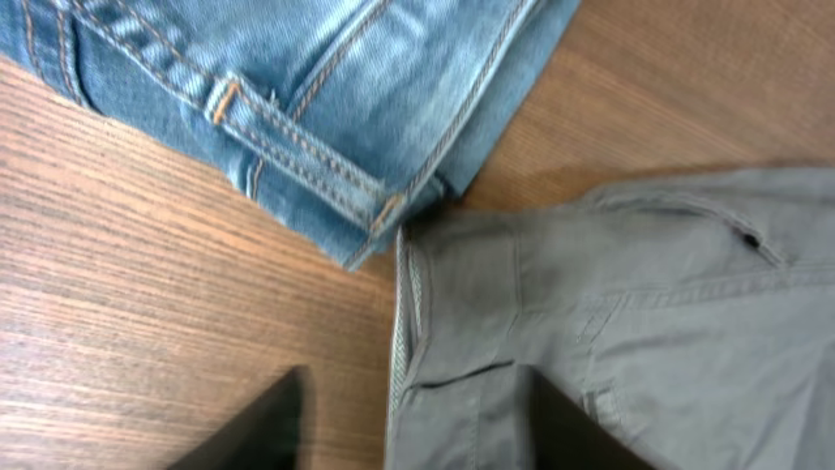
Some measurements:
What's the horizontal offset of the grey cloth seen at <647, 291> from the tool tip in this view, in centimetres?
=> 12.1 cm to the right.
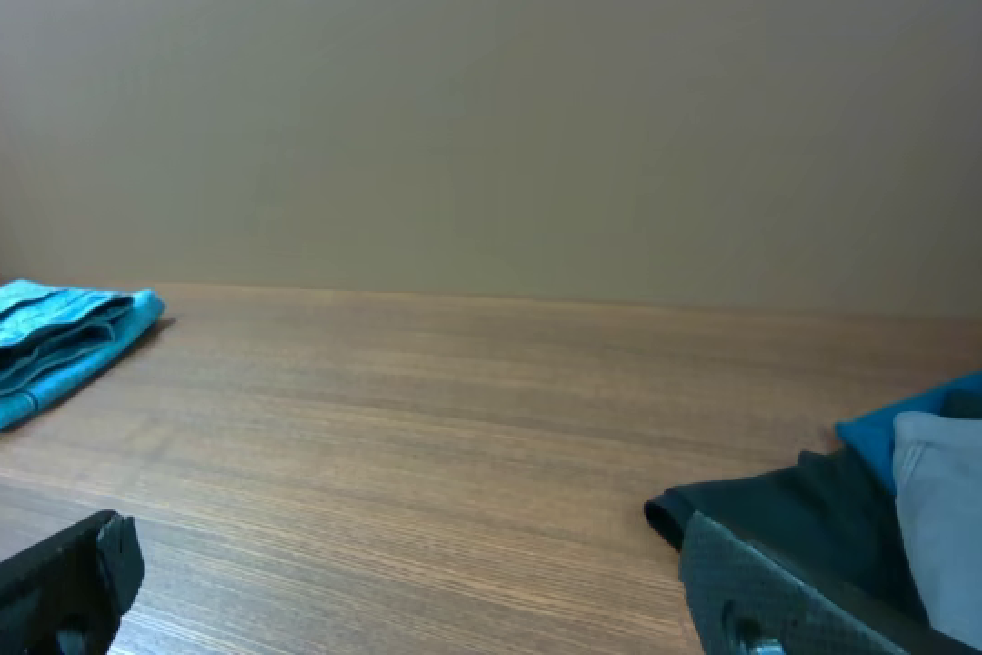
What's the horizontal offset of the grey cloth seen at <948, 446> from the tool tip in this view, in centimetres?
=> 30.1 cm to the right.
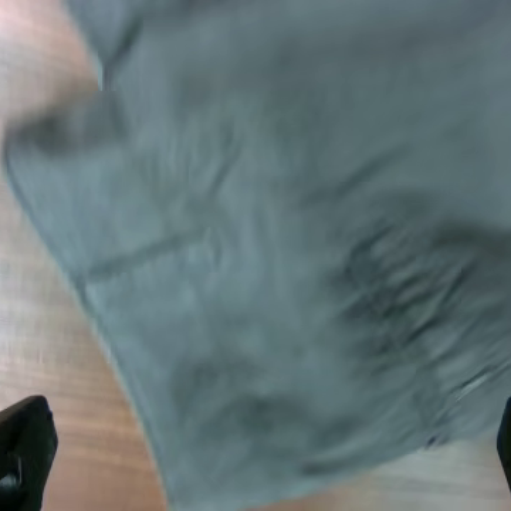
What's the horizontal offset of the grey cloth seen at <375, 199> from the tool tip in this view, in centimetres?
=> 4.0 cm to the right.
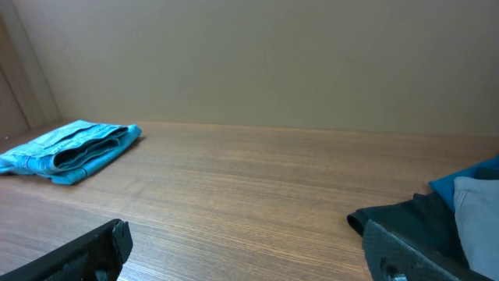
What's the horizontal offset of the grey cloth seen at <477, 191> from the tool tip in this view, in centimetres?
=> 30.0 cm to the right.
